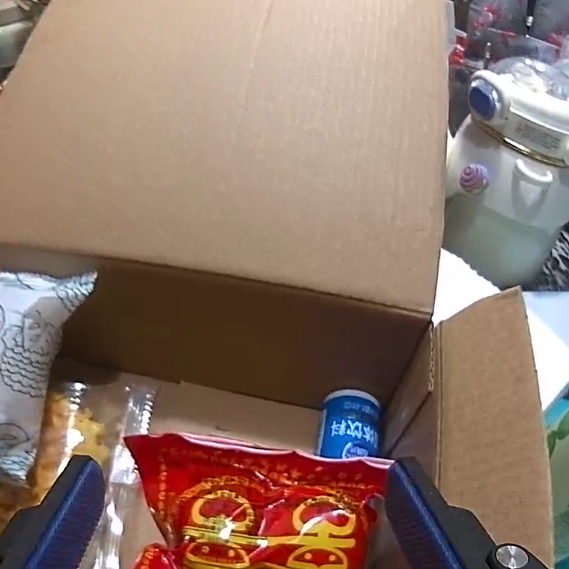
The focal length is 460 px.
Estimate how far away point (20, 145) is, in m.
0.20
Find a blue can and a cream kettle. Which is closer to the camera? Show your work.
Blue can: at (350, 423), depth: about 20.1 cm
Cream kettle: at (517, 185), depth: about 22.8 cm
Comparison: 20.1 < 22.8
Closer: blue can
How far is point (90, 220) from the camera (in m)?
0.18
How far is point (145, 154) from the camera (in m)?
0.18
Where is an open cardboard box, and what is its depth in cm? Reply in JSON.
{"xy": [225, 95], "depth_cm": 18.3}
